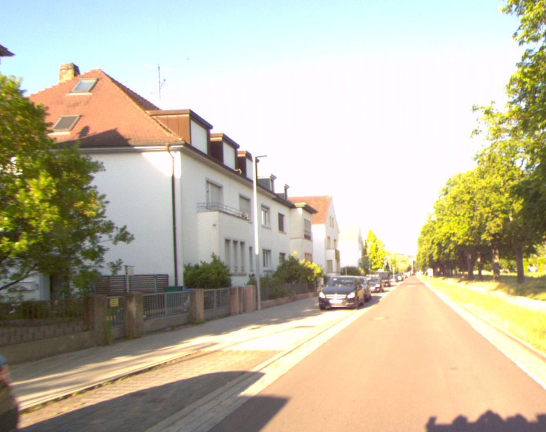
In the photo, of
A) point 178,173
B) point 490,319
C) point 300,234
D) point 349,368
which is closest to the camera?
point 349,368

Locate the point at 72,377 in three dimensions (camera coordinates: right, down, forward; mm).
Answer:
(-3202, 2798, 8646)

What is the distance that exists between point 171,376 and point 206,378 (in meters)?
0.70

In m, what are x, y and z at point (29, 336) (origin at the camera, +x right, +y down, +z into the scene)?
(-4.36, 2.38, 10.06)

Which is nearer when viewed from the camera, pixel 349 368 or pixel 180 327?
pixel 349 368

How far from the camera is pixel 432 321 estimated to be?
13.9m

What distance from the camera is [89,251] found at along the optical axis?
12344 millimetres

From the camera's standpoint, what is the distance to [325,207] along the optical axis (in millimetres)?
55362

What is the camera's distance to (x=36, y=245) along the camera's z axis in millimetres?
8909

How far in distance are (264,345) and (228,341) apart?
1369 mm

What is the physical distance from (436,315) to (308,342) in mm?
6758

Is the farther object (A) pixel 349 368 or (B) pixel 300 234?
(B) pixel 300 234

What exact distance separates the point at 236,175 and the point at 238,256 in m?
4.90

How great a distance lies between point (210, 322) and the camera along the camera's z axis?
55.1 ft

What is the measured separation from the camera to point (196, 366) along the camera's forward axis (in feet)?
30.0

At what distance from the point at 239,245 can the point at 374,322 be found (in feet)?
37.6

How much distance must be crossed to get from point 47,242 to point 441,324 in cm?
988

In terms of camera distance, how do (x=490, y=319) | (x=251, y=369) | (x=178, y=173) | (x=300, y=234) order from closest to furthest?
(x=251, y=369)
(x=490, y=319)
(x=178, y=173)
(x=300, y=234)

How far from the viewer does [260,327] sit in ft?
49.1

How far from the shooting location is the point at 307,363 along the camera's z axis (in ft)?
28.5

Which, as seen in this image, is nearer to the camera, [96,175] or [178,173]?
[96,175]

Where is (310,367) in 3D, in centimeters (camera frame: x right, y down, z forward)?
(71, 279, 814)

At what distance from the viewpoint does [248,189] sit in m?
29.8
